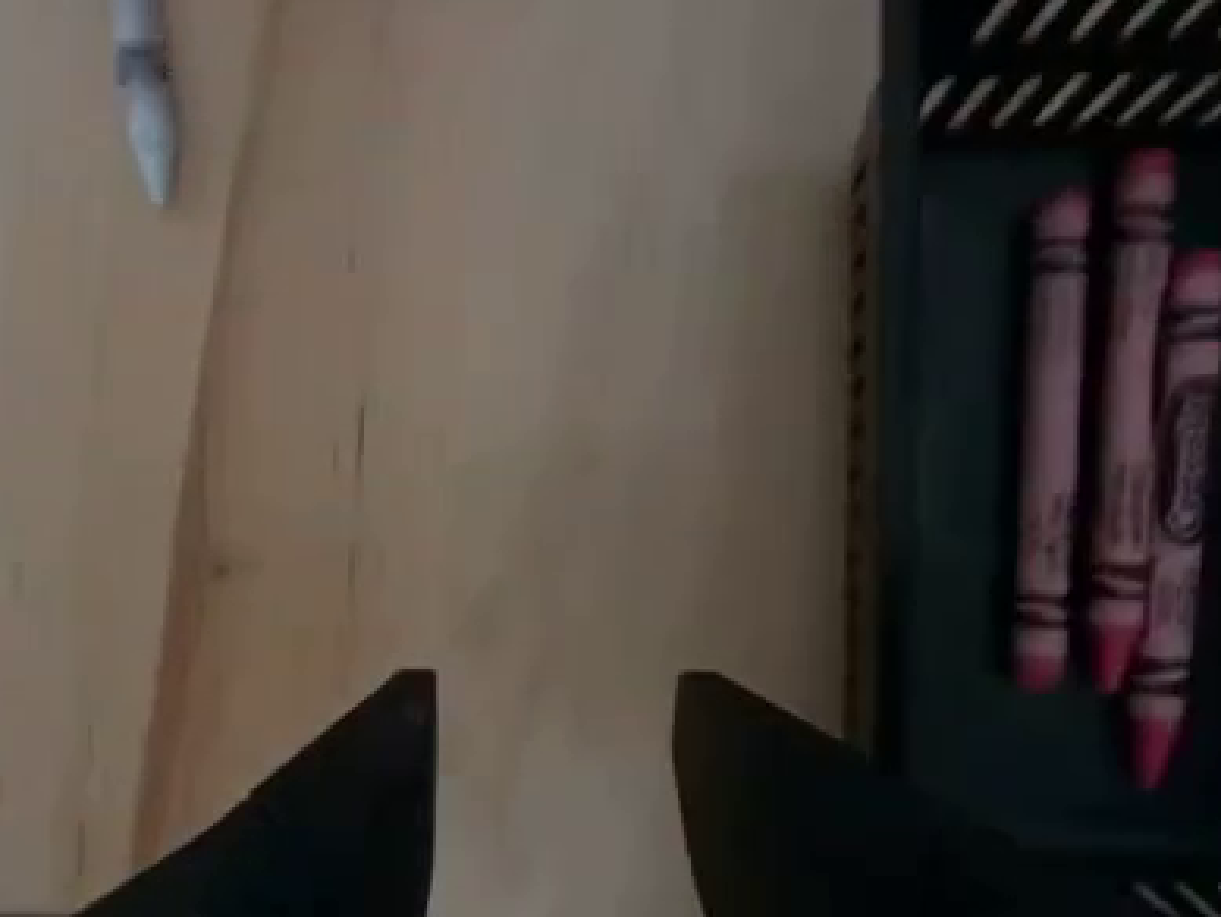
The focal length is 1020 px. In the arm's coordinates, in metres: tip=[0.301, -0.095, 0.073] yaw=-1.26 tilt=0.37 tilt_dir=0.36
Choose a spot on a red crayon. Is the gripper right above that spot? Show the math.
Red crayon: at (1068, 211)
Spot straight below the gripper: (536, 658)
Gap right in the picture ≈ 0.091 m
Gap up in the picture ≈ 0.077 m
Picture right, in the arm's axes = (cos(yaw), sin(yaw)) = (cos(-1.26), sin(-1.26)) = (0.306, -0.952)
Picture up, in the arm's axes = (-sin(yaw), cos(yaw)) = (0.952, 0.306)
Move = gap right × picture right + gap up × picture up = 0.091 × (0.306, -0.952) + 0.077 × (0.952, 0.306) = (0.101, -0.063) m
New position = tip + move = (0.301, -0.095) + (0.101, -0.063) = (0.402, -0.158) m
Length of the move = √(0.101² + (-0.063)²) = 0.119 m
Lined up (within 0.02 m)? 0.119 ≥ 0.02, so no
